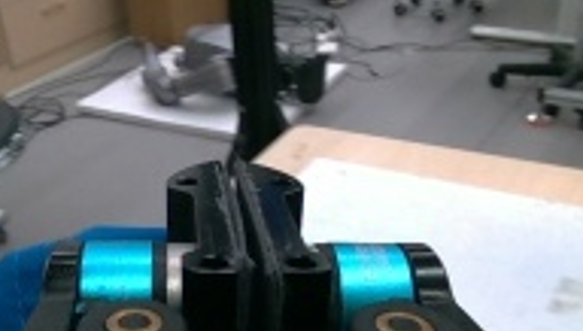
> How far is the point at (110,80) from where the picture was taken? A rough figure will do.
2837 mm
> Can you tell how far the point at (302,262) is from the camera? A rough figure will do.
87 mm
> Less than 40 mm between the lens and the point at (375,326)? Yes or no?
no
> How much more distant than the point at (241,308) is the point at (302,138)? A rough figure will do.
826 mm
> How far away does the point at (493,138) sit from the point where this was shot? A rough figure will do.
2215 mm
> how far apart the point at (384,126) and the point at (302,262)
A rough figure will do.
2267 mm
